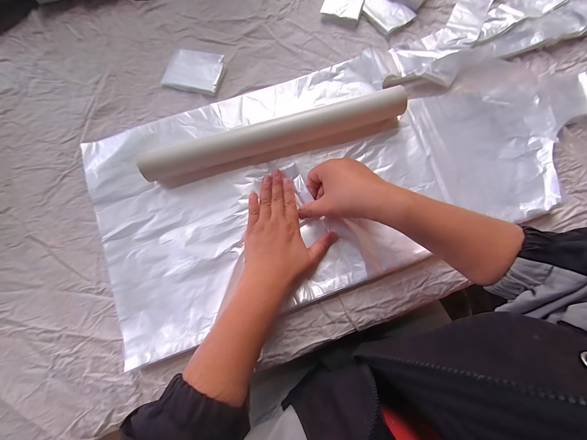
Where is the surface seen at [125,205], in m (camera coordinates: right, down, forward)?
(-0.228, -0.019, 0.348)

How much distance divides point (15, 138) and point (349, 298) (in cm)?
52.9

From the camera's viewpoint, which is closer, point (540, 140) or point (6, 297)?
point (6, 297)

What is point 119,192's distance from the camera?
349mm

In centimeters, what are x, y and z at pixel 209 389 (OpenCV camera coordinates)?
(-7.4, 14.9, 22.6)

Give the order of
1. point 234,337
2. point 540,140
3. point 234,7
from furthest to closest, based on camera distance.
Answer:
point 234,7 > point 540,140 > point 234,337

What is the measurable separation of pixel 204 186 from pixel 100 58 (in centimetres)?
28.7

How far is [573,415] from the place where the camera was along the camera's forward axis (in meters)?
0.117

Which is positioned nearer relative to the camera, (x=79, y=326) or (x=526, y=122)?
(x=79, y=326)

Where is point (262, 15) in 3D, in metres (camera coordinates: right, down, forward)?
(-0.052, -0.345, 0.433)

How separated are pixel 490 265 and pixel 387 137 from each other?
21.7 centimetres

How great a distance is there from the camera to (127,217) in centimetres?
34.4

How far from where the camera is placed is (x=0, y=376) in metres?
0.304

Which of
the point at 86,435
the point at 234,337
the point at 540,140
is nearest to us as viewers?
the point at 234,337

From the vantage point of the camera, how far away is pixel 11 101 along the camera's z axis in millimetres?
387

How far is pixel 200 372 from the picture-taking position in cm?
23.2

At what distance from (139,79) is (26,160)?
0.654 ft

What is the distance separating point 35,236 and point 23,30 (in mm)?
350

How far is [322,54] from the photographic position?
1.355 feet

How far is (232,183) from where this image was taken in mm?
356

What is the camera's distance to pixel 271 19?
0.431m

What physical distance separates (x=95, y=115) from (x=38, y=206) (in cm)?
15.3

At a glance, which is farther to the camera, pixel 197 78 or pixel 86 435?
pixel 197 78
